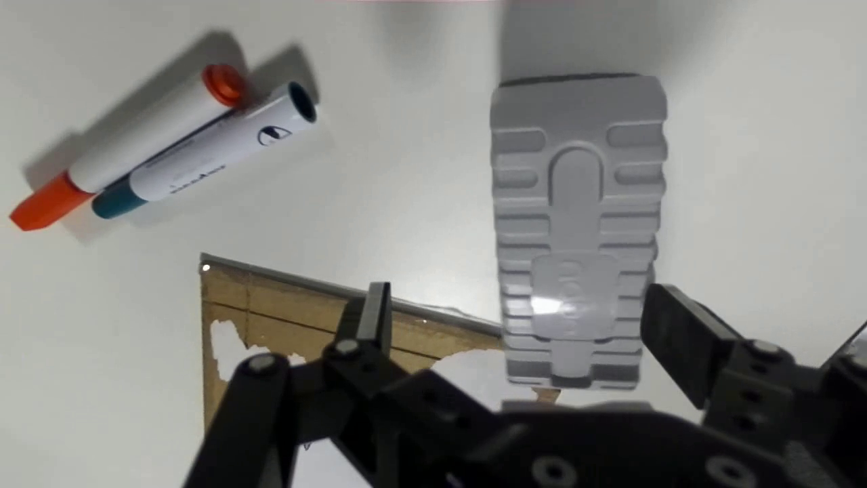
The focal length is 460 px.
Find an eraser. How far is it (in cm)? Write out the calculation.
Location: (575, 223)
Edge pixels: (495, 233), (658, 231)
Size in the image = √((658 − 495)² + (233 − 231)²) = 163 px
Actual size ≈ 5.4 cm
Distance from the camera = focal length × actual size / size in the image = 460 × 5.4 / 163 = 15.2 cm
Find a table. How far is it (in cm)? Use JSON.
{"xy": [758, 169], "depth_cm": 19.6}
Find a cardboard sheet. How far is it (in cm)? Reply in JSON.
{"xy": [276, 306], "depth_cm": 25.6}
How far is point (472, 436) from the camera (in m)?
0.081
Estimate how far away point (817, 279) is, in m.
0.221
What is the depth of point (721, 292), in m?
0.229
